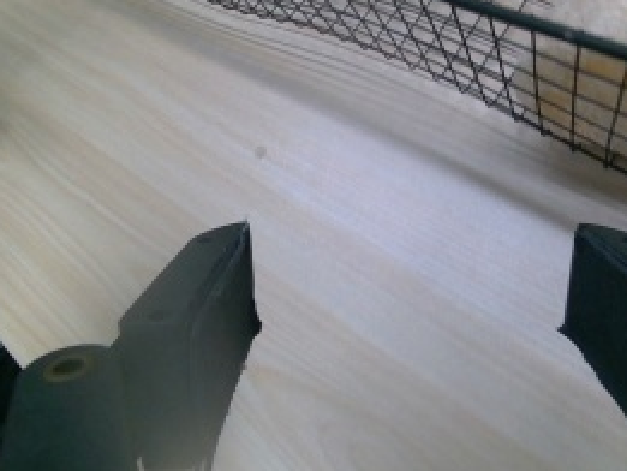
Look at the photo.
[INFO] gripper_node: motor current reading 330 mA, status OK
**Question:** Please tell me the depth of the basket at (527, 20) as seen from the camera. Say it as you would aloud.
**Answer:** twelve centimetres

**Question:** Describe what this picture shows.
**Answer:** Two dark gripper fingers are held open over a pale wood-grain surface, with part of a black wire mesh basket or rack at the upper right.

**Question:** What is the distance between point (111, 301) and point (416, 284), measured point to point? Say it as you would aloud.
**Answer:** fifteen centimetres

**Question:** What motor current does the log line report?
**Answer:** The log line reports a motor current of 330 mA.

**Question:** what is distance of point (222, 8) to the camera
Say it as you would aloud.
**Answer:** twenty-nine centimetres

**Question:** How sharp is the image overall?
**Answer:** Slightly soft and grainy

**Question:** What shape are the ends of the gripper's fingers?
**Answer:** They are angular and wedge-like, with flat faces.

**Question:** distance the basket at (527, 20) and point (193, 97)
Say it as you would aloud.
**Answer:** twenty centimetres

